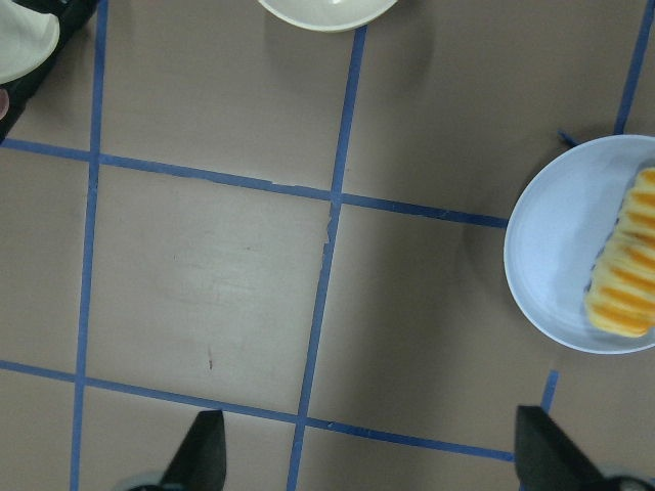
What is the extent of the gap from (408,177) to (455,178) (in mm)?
43

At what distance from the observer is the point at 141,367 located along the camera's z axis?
1.641 feet

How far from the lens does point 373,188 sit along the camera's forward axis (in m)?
0.448

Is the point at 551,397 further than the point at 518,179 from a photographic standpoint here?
Yes

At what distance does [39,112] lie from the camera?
45.2 centimetres

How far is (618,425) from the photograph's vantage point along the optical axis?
48.7 centimetres

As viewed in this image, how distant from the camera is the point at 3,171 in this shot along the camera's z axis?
46.7 centimetres

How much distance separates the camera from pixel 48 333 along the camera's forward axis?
1.636 ft

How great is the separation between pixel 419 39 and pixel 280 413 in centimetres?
38.8

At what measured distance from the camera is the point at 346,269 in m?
0.466

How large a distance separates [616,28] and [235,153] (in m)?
0.349

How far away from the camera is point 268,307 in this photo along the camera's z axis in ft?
1.570

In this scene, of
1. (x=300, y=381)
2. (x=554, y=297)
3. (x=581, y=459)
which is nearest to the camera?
(x=581, y=459)

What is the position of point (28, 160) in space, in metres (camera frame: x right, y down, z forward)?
(-0.299, -0.082, 0.463)

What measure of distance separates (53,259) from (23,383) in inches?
5.85

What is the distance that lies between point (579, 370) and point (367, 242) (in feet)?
0.816

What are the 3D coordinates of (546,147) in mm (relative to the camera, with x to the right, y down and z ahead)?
(189, -87, 431)

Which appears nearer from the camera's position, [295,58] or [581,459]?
[581,459]

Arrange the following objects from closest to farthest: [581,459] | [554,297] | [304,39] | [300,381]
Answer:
[581,459] < [304,39] < [554,297] < [300,381]

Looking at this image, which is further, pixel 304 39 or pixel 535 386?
pixel 535 386

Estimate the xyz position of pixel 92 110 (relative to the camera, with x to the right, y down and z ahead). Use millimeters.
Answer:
(-229, -125, 449)

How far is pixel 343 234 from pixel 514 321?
0.188 meters

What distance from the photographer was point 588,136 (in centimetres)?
42.7
